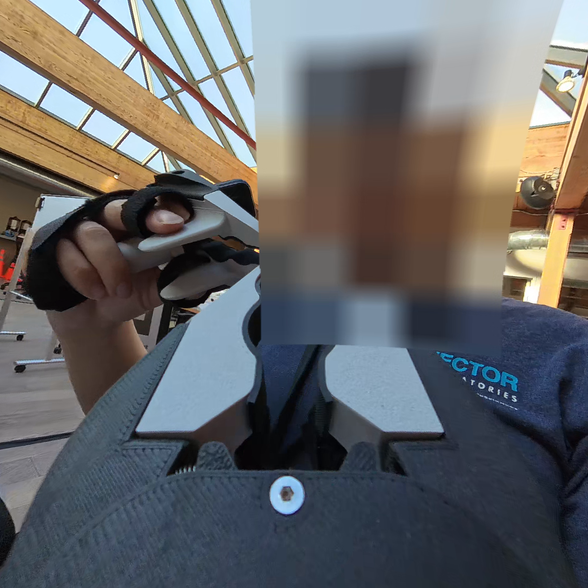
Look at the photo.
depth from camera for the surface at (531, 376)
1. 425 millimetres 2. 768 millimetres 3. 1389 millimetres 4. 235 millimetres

4

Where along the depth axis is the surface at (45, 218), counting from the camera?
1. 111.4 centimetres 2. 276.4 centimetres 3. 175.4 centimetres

2

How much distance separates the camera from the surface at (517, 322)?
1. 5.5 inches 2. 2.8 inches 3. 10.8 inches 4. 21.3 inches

3

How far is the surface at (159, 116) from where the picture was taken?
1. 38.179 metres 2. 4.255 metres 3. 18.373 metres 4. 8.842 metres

2

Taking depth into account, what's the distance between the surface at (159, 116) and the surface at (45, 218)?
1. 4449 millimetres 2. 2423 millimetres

2

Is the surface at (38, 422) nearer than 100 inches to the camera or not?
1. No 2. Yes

2

